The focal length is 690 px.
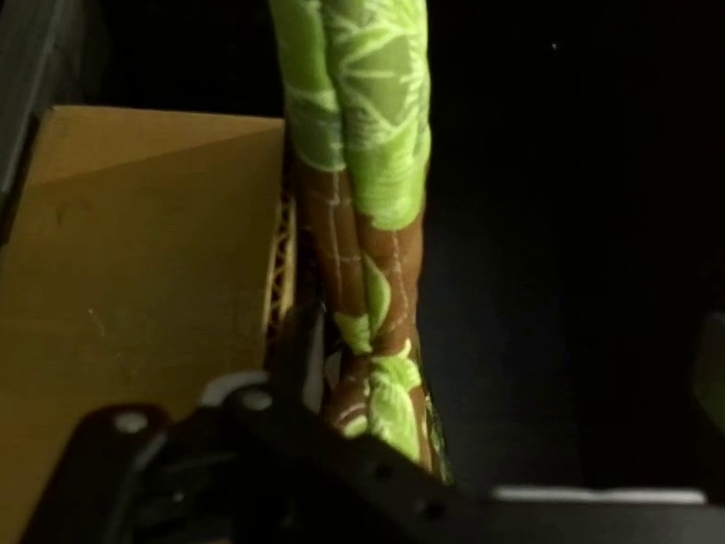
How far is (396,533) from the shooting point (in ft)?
0.262

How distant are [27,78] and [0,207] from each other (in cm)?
6.5

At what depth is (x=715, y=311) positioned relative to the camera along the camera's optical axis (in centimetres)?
40.2

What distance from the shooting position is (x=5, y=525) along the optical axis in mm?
211

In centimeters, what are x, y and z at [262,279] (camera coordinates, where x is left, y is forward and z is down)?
(3.2, 22.6, 0.2)

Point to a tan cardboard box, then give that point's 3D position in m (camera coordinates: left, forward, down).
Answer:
(134, 254), at (0.077, 0.235, -0.006)

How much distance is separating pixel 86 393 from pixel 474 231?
0.524m

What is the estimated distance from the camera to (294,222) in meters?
0.234

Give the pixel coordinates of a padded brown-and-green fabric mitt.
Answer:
(375,189)

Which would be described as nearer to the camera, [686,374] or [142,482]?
[142,482]

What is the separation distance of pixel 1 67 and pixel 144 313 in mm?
155

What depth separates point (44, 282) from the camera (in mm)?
236

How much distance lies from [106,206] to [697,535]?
213 mm

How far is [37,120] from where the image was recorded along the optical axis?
304 mm

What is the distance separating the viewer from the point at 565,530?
0.086 m

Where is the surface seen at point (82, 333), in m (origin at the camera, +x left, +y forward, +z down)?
(0.091, 0.228, 0.020)

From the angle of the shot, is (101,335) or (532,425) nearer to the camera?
(101,335)

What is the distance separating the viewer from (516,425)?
62.2cm
